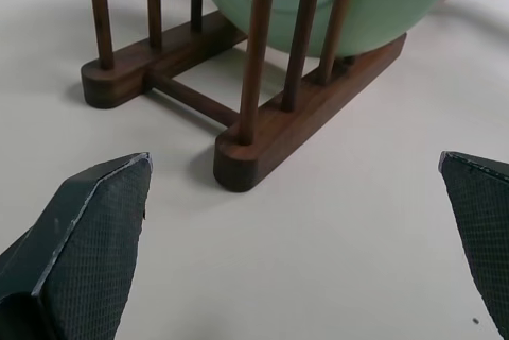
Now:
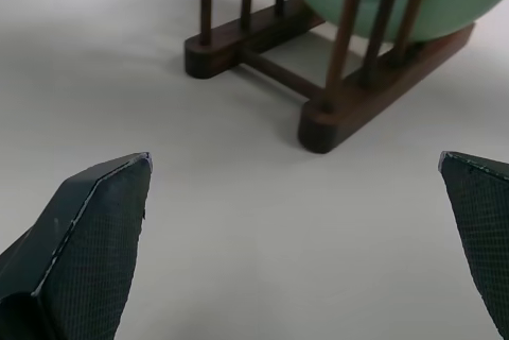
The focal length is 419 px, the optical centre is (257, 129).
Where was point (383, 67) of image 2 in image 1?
[310, 86]
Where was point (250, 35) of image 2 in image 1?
[162, 56]
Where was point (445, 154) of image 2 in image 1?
on the gripper
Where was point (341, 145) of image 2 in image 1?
[265, 180]
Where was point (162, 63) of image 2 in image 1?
[60, 92]
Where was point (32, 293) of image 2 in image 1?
on the gripper
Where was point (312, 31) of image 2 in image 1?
[236, 47]
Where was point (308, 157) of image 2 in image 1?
[226, 199]
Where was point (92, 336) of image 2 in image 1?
on the gripper
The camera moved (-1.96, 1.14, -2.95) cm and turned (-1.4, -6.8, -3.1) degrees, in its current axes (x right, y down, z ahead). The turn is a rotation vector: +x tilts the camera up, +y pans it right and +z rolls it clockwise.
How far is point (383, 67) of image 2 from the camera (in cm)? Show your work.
In image 1: (310, 86)
Lens distortion: small
With the camera's turn undone = (310, 86) rotated by (1.4, 6.8, 3.1) degrees = (364, 79)
Disparity in x = 364 - 383 = -19 px
Pixels from centre = 364 - 257 = 107 px
Depth = (focal length * move right - pixels from centre * move ahead) / disparity = (419 * (-1.96) - 107 * (-2.95)) / (-19) = (-821.24 - (-315.65)) / (-19) = -505.59 / (-19) = 26.6 cm
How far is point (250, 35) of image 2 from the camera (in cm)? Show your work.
In image 1: (162, 56)
Lens distortion: small
With the camera's turn undone = (162, 56) rotated by (1.4, 6.8, 3.1) degrees = (217, 43)
Disparity in x = 217 - 250 = -33 px
Pixels from centre = 217 - 257 = -40 px
Depth = (focal length * move right - pixels from centre * move ahead) / disparity = (419 * (-1.96) - (-40) * (-2.95)) / (-33) = (-821.24 - 118) / (-33) = -939.24 / (-33) = 28.5 cm
